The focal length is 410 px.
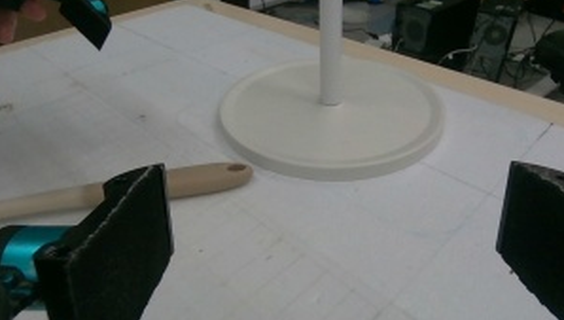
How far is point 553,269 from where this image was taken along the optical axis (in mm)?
83

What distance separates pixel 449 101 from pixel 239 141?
0.700 feet

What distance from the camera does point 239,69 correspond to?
1.599ft

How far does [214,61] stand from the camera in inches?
20.00

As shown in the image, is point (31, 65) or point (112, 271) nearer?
point (112, 271)

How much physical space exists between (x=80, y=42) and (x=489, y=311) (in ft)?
1.951

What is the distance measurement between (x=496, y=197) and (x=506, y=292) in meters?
0.083

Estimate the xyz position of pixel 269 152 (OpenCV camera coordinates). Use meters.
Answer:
(-0.010, -0.006, 0.328)

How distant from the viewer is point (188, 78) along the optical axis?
1.557 ft

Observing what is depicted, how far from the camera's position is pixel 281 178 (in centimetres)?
31.8

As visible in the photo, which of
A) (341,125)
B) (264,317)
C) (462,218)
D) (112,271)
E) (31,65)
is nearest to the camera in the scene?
(112,271)

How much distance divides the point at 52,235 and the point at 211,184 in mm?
226

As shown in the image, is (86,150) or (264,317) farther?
(86,150)

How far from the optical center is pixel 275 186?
311 mm

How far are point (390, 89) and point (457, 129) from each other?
7.7cm

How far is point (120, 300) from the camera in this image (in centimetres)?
7.5

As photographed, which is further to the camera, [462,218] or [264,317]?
[462,218]

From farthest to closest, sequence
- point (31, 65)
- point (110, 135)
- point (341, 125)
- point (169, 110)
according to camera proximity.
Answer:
point (31, 65) > point (169, 110) > point (110, 135) > point (341, 125)

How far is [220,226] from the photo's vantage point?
27.9 centimetres

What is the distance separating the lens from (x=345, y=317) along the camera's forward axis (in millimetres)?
219

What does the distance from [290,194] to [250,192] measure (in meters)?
0.030

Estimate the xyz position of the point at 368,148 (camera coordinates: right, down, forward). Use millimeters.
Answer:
(68, -9, 325)

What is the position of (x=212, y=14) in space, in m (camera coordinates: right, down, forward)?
(-0.110, -0.232, 0.662)
